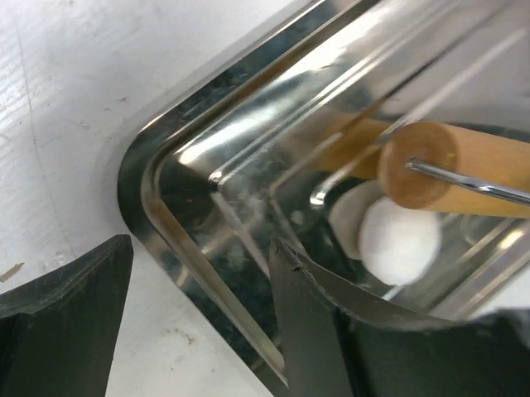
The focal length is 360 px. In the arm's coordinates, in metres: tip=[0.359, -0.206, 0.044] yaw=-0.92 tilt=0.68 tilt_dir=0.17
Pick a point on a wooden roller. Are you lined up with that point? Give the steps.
Wooden roller: at (522, 165)
Spot straight below the gripper: (180, 220)
Error right in the image ≈ 0.149 m
Error up in the image ≈ 0.029 m
Image right, in the arm's axes = (cos(yaw), sin(yaw)) = (cos(-0.92), sin(-0.92)) = (0.606, -0.796)
Image up, in the arm's axes = (-sin(yaw), cos(yaw)) = (0.796, 0.606)
Move = error right × image right + error up × image up = 0.149 × (0.606, -0.796) + 0.029 × (0.796, 0.606) = (0.113, -0.101) m
Goal = tip + move = (0.359, -0.206) + (0.113, -0.101) = (0.472, -0.307) m
Distance to move = √(0.113² + (-0.101)²) = 0.152 m
Lined up (within 0.02 m)? 0.152 ≥ 0.02, so no
